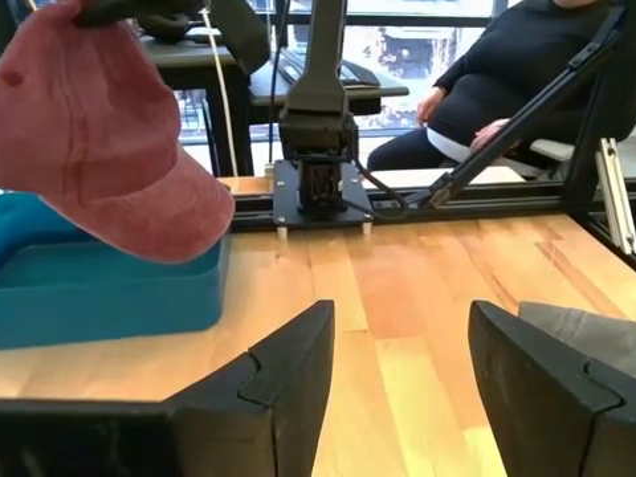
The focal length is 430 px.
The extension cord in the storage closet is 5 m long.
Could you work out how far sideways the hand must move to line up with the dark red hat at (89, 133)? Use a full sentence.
The left/right gap between the gripper fingers and the dark red hat at (89, 133) measures 202mm to the left.
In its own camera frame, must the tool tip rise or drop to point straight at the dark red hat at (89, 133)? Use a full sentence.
Seen from the hand camera, aiming at the dark red hat at (89, 133) calls for a shift up.
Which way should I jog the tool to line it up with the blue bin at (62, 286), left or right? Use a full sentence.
To bring the tool in line with the blue bin at (62, 286), nudge it left.
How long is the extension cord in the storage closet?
The extension cord in the storage closet is 5 m long.
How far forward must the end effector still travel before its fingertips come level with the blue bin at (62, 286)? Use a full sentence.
The gripper's remaining advance to be level with the blue bin at (62, 286) is 207mm.
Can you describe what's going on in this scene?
A robot arm on the far side of a wooden table holds a reddish-pink cap above a teal-blue bin on the left. The dark fingers of a nearer gripper frame the bottom of the view, and a gray cloth lies at the right. Behind the table, a person in a black top sits near large windows.
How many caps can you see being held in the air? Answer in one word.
One
